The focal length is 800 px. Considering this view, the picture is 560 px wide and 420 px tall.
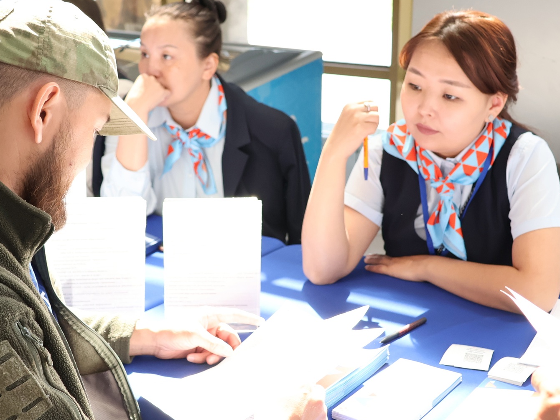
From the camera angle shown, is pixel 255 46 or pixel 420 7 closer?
pixel 420 7

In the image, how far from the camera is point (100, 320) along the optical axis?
64.9 inches

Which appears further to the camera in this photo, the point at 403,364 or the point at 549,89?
the point at 549,89

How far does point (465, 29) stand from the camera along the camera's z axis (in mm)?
1998

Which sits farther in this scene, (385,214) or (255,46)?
(255,46)

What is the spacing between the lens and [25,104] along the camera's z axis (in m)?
1.09

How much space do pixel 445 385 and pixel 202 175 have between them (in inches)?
57.1

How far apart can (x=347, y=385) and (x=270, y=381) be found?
0.15 m

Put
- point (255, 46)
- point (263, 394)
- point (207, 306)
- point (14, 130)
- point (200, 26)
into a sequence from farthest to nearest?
1. point (255, 46)
2. point (200, 26)
3. point (207, 306)
4. point (263, 394)
5. point (14, 130)

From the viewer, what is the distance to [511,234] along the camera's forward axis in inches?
82.4

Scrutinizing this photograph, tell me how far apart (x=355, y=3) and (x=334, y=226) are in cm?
437

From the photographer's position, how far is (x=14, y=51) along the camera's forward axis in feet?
3.51

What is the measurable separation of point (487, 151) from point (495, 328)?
0.51 meters

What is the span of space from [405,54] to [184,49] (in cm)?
86

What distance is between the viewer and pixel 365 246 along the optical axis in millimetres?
2175

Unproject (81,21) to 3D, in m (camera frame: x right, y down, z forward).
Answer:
(-0.29, -0.27, 1.15)

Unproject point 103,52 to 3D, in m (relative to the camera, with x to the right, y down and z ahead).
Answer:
(-0.26, -0.23, 1.16)

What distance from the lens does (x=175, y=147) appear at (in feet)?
8.88

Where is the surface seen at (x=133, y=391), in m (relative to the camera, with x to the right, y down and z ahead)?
(-0.27, 0.33, 1.46)

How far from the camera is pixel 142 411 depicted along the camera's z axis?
4.73 ft

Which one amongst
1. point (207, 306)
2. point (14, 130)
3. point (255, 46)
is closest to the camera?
point (14, 130)

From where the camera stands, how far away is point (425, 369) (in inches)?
61.1

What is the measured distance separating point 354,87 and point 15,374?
5154mm
